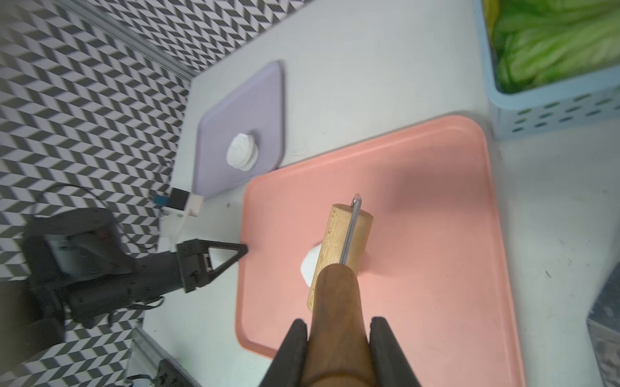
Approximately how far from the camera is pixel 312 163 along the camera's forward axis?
1.107ft

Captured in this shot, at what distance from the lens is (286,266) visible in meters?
0.330

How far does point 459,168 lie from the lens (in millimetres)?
227

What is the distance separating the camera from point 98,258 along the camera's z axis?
0.820 feet

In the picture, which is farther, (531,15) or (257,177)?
(257,177)

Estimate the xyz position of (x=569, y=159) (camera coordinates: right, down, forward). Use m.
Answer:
(0.211, -0.034, 0.184)

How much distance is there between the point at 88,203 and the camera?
0.560 metres

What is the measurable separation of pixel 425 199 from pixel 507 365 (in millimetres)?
149

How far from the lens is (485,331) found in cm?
19.3

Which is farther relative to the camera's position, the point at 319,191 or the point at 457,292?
the point at 319,191

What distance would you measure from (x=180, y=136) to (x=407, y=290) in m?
0.802

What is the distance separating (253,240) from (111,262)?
7.17 inches

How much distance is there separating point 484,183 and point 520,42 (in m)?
0.110

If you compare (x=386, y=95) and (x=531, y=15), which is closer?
(x=531, y=15)

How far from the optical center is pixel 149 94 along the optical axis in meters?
0.646

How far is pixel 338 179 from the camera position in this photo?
307 millimetres

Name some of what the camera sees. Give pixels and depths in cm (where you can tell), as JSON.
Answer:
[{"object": "roller", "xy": [332, 241]}, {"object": "purple tray", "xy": [248, 94], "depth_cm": 49.3}, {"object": "pink tray", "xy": [435, 268], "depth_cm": 22.2}, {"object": "dumpling wrappers", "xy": [241, 152], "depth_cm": 42.3}, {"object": "dough", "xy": [309, 268]}]

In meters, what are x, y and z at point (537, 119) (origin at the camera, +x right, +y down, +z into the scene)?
(0.172, -0.062, 0.173)
